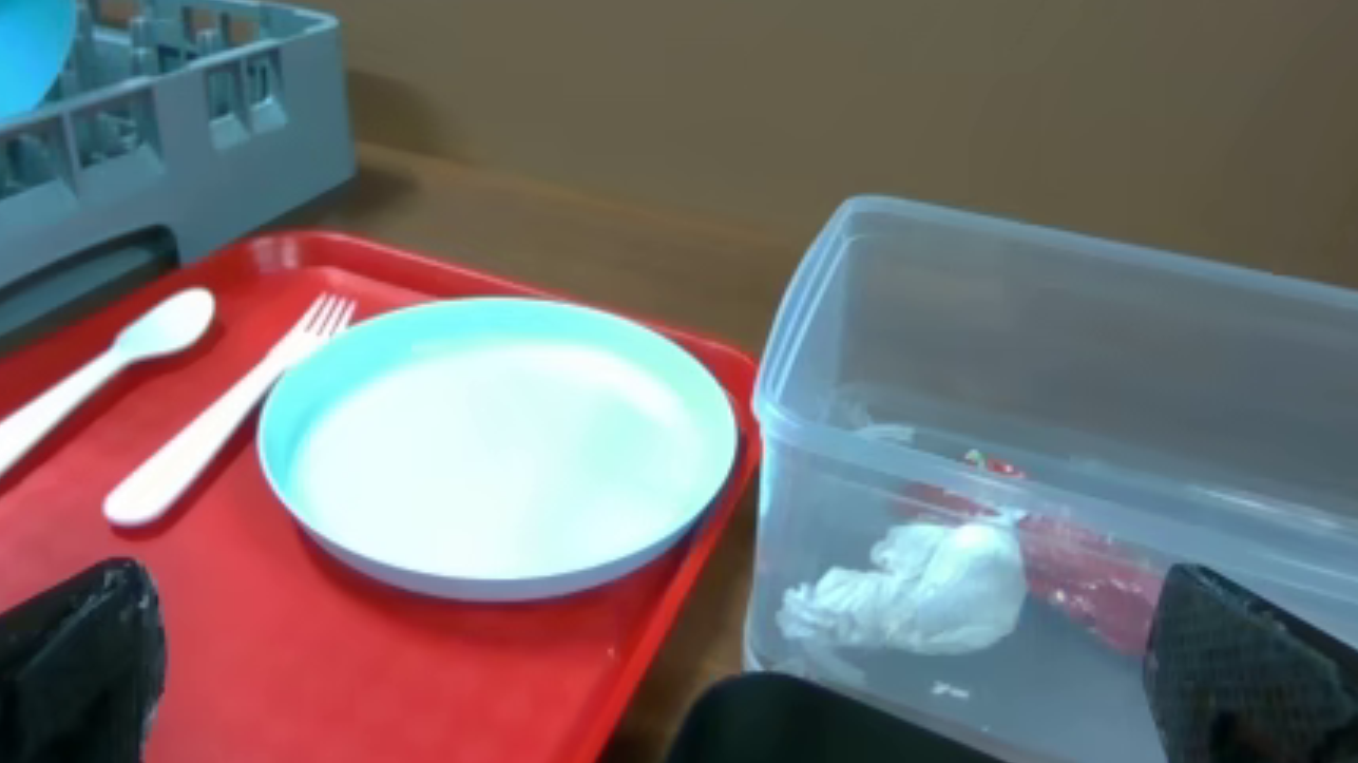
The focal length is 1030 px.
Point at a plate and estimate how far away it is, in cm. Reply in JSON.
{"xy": [498, 432], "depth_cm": 41.9}
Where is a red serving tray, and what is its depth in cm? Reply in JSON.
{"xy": [359, 694], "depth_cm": 30.1}
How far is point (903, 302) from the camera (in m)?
0.43
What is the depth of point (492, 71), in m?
0.66
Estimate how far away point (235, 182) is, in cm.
56.0
